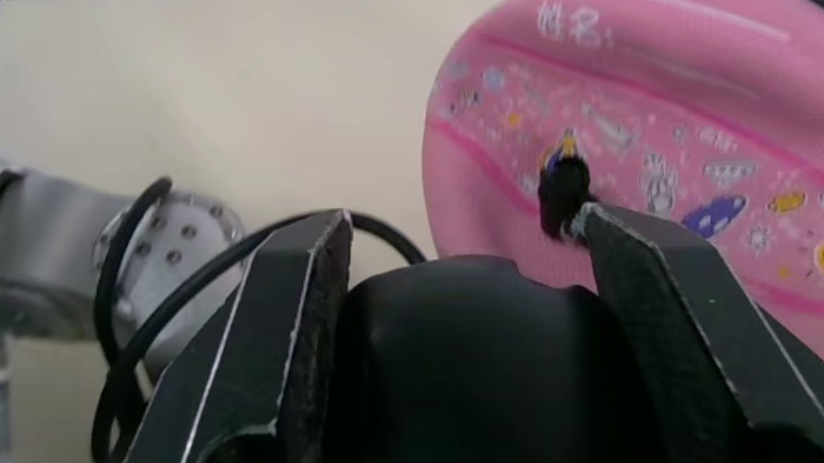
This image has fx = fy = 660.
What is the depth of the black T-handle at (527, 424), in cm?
6.9
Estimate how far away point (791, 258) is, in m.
0.18
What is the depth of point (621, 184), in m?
0.23
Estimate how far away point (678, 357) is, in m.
0.06
